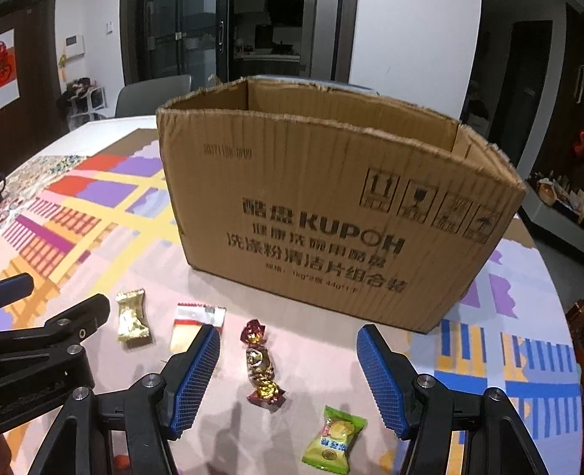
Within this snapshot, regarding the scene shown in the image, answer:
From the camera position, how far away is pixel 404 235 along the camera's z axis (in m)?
0.141

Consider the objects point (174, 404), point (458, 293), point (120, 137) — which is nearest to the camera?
point (174, 404)

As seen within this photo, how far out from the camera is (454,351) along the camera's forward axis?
0.185 m

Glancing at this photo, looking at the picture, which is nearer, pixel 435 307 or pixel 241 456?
pixel 241 456

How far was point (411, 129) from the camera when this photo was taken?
225 mm

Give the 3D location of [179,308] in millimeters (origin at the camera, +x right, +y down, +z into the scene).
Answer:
(-96, 60, 205)

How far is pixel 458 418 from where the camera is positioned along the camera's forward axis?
57mm

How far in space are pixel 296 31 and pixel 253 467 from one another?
388.1cm

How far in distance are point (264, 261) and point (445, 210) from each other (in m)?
0.130

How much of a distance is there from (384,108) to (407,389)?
9.36 inches

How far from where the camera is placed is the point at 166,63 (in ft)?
4.513

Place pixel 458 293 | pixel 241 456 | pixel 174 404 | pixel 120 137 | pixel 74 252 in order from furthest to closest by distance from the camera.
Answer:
pixel 120 137 → pixel 74 252 → pixel 458 293 → pixel 241 456 → pixel 174 404

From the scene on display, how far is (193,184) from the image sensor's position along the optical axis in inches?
6.55

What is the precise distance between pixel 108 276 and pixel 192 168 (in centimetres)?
16.6

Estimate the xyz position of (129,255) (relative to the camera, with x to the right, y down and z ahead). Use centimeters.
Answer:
(-17.8, 1.7, 24.9)

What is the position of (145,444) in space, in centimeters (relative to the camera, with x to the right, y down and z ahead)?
(-3.8, 5.2, 4.4)

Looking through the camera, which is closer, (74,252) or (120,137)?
(74,252)

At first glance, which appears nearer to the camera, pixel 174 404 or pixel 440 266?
pixel 174 404

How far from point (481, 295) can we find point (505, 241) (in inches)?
6.20

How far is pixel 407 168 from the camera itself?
0.117 meters

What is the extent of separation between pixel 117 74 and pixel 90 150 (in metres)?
1.522

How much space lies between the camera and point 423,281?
0.158 m

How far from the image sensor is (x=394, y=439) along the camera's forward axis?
133 mm
